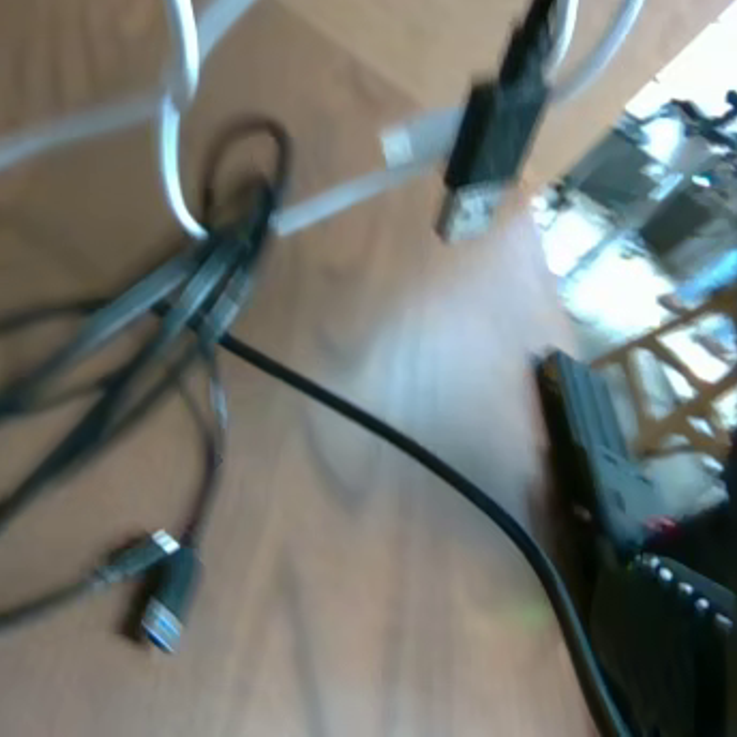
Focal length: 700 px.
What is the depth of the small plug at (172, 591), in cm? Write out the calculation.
Real size ~ 3.8 cm
Edge pixels: (155, 646), (186, 548)
Size in the image = sqrt((186 - 155)**2 + (646 - 548)**2) = 103 px
Distance from the camera = focal length * real size / size in the image = 700 * 3.8 / 103 = 25.8 cm
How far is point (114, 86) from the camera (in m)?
0.456
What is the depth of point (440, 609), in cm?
34.0
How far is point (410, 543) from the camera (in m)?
0.357
